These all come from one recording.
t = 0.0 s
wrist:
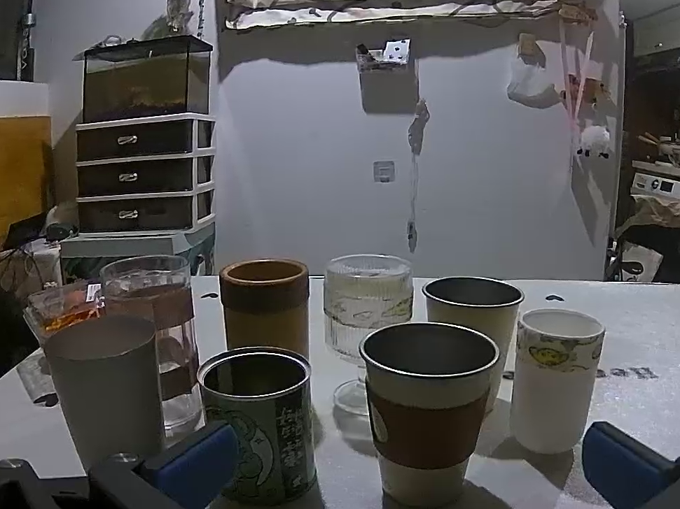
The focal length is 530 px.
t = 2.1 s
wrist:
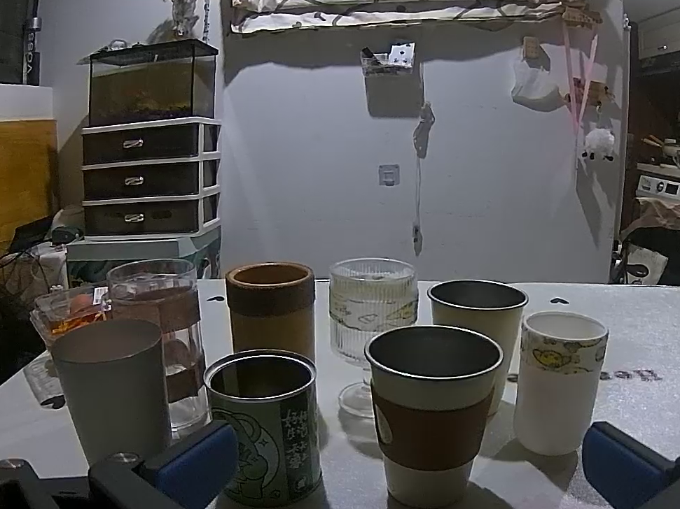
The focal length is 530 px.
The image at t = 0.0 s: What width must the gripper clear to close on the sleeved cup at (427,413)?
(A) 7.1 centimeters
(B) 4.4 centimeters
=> (A) 7.1 centimeters
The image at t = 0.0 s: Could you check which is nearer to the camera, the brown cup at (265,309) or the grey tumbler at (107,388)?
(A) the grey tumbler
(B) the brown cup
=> (A) the grey tumbler
